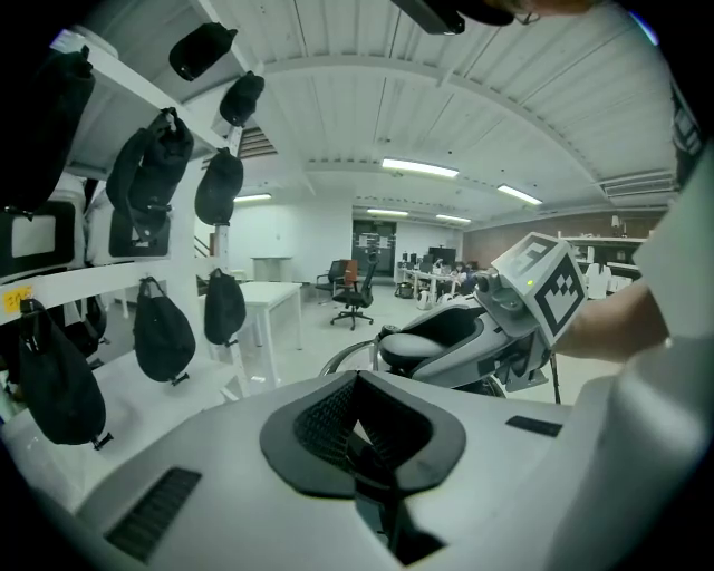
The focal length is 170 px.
How far from the camera would you say point (x=420, y=220) is? Roughly is fine.
4.7 metres.

Which is nearest the camera out of point (x=372, y=297) and point (x=240, y=252)?
Point (x=372, y=297).

the depth at point (x=485, y=176)? Roughly is fine.
2.6 metres.

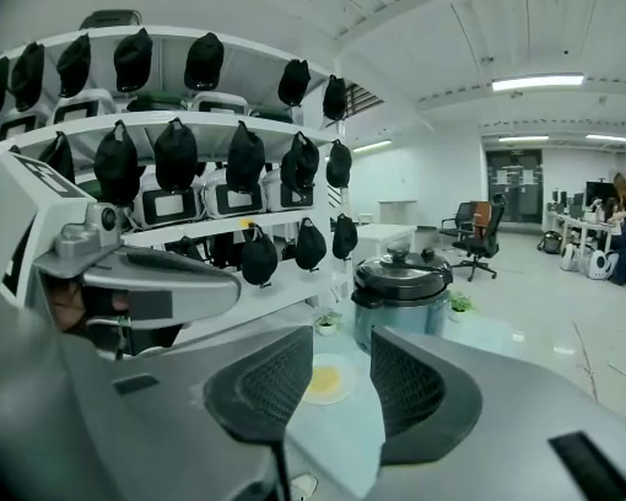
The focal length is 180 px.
How far from the camera would you say point (x=239, y=108) is? Roughly is fine.
0.8 metres.

Which is nearest the camera out of point (x=384, y=229) and point (x=435, y=265)?
Point (x=435, y=265).

the depth at point (x=458, y=327)? Roughly is fine.
0.5 metres.

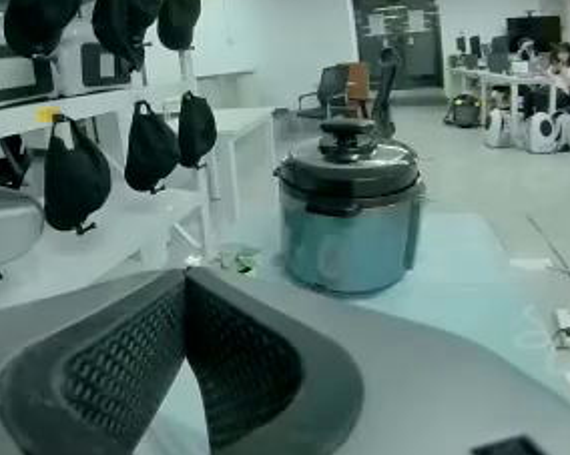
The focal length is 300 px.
How far from the camera would you say point (x=239, y=111) is? Roughly is fine.
2.0 metres.

Which is nearest the camera out of point (x=203, y=61) and point (x=286, y=259)?
Point (x=286, y=259).

the depth at point (x=400, y=105)? Roughly is fine.
5.7 metres.

